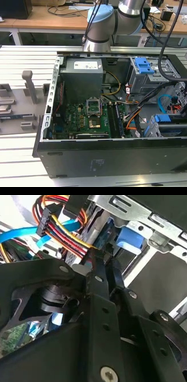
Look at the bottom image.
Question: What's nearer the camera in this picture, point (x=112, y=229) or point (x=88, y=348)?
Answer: point (x=88, y=348)

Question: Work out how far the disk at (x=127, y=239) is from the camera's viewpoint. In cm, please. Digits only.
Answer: 14.4

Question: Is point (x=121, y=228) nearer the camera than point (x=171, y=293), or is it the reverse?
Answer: point (x=121, y=228)

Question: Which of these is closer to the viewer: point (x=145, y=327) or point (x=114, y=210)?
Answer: point (x=145, y=327)

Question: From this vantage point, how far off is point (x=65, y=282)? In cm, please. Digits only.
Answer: 11.0

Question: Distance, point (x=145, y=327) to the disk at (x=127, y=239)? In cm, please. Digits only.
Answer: 6.8

